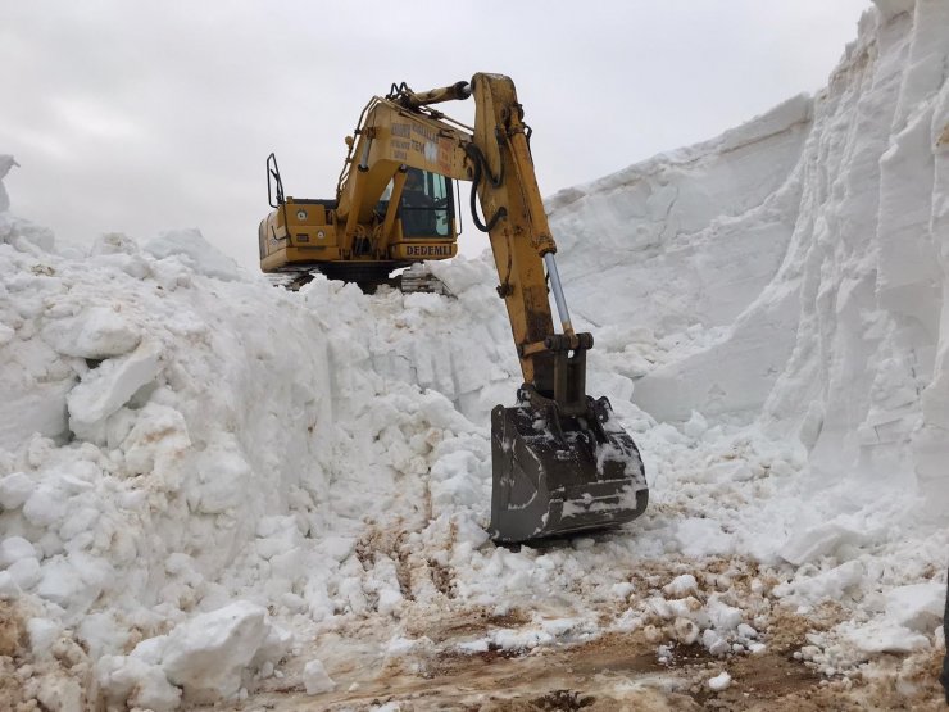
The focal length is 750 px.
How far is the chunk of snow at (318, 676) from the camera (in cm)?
317.0
